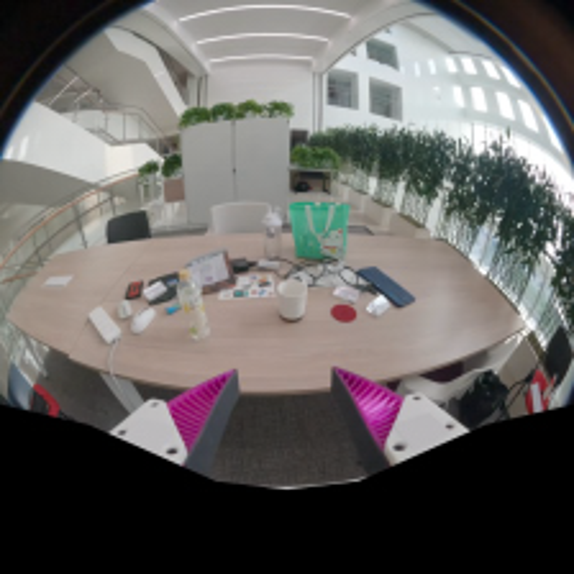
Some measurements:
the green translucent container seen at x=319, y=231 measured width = 23 cm
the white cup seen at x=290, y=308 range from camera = 68 cm
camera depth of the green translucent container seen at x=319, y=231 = 98 cm
